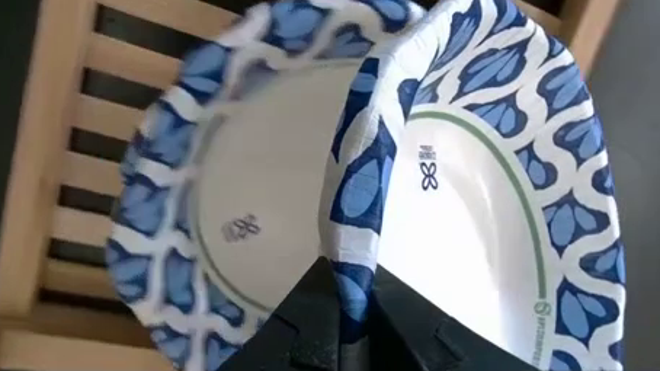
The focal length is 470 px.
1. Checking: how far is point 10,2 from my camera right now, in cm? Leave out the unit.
19.0
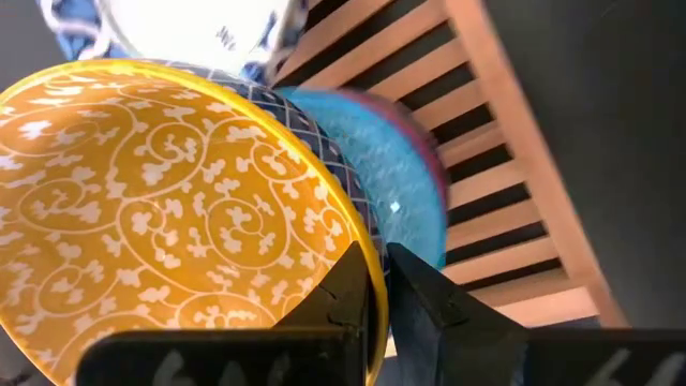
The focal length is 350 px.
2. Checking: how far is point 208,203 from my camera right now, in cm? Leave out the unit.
14.0
